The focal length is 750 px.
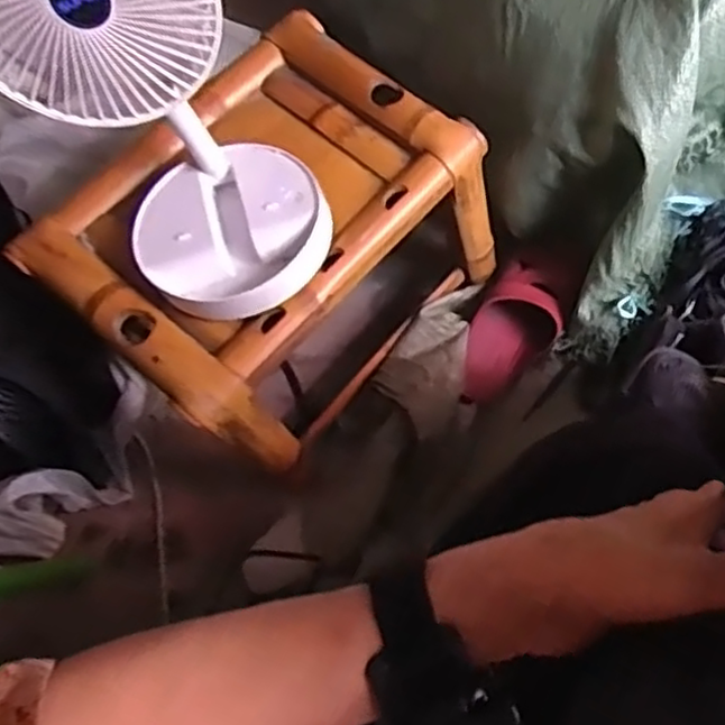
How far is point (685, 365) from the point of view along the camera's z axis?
0.475 metres

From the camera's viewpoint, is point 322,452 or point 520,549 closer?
point 520,549

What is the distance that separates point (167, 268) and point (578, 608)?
518 millimetres

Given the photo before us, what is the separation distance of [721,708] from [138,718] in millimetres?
202

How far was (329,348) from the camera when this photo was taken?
37.18 inches

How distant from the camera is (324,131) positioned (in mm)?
752

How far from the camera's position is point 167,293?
27.55 inches

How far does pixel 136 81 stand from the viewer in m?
0.567

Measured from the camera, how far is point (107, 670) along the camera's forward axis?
27.4cm

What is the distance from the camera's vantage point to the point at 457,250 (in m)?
0.839

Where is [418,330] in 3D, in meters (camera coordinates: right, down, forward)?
(0.073, -0.035, 0.839)

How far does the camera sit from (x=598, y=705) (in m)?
0.285

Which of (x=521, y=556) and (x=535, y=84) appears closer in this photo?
(x=521, y=556)

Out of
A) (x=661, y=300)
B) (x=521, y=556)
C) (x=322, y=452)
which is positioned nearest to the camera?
(x=521, y=556)

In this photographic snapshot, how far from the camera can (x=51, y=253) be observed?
71.1cm

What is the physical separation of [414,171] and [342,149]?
3.16 inches

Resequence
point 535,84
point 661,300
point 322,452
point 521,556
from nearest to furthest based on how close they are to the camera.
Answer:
point 521,556, point 535,84, point 661,300, point 322,452

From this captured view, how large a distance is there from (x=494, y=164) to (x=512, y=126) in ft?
0.148

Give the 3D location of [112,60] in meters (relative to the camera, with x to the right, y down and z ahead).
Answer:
(-0.154, -0.201, 0.556)

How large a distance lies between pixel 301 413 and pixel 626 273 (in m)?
0.406

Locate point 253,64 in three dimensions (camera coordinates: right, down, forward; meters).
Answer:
(-0.095, -0.299, 0.806)

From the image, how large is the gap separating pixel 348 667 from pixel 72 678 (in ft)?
0.297

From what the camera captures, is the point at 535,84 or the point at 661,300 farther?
the point at 661,300
